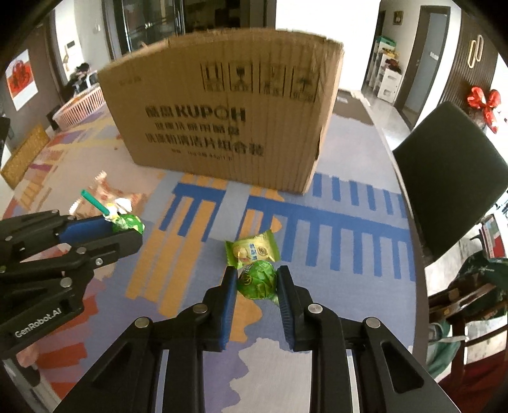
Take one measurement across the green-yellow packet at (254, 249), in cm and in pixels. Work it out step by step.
Actual span ~ 4.4 cm
Opposite edges: (227, 257), (276, 244)
Apparent span = sqrt((276 - 227)**2 + (257 - 244)**2) = 51 px
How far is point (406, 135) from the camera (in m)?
1.73
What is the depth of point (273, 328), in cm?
13.5
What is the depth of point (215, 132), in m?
0.15
